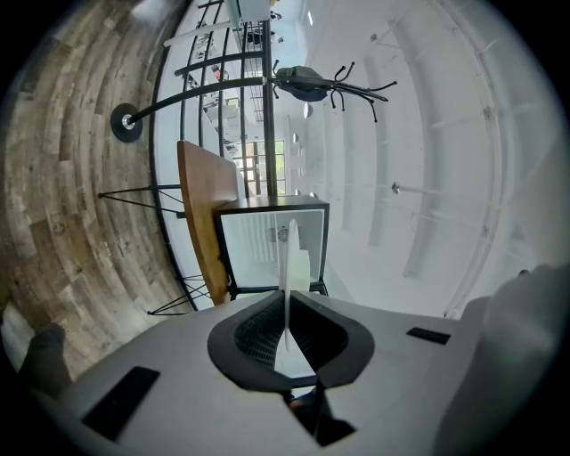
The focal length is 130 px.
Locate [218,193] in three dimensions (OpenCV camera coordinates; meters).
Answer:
(-0.424, -0.219, 0.790)

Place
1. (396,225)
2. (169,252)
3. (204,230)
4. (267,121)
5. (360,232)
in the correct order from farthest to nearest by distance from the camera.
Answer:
(360,232)
(396,225)
(169,252)
(267,121)
(204,230)

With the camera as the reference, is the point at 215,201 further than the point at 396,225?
No

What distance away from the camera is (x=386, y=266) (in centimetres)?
328.5

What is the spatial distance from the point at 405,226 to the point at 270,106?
3886mm

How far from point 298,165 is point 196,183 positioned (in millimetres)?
4355

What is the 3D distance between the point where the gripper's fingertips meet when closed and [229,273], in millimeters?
825

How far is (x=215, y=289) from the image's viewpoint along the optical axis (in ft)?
2.11

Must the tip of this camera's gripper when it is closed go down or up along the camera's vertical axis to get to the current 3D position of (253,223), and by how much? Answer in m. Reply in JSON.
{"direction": "up", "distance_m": 0.078}

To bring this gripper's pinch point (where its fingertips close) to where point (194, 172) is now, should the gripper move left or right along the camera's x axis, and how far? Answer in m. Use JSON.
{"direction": "left", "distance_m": 0.420}

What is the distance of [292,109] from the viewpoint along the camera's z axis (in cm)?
378.4

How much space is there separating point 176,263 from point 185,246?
251 mm

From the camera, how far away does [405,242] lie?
2823 millimetres

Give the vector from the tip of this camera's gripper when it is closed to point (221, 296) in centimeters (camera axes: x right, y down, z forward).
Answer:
(-37.8, 34.0, 57.7)

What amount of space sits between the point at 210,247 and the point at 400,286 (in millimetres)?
4260

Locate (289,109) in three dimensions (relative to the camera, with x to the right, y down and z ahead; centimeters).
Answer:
(12.4, -415.9, 378.6)

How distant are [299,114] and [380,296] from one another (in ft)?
20.05

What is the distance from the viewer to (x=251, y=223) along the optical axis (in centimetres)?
78.9

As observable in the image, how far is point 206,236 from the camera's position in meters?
0.61

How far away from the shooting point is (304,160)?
4.30 m

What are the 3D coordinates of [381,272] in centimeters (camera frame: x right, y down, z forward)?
(272.5, 124.8, 324.5)

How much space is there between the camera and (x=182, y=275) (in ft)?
4.43

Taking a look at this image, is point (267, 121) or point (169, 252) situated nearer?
point (267, 121)

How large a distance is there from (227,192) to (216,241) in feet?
1.40

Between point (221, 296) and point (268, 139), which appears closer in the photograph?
point (221, 296)

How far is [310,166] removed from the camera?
14.291 feet

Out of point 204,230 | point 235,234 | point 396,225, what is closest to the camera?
point 204,230
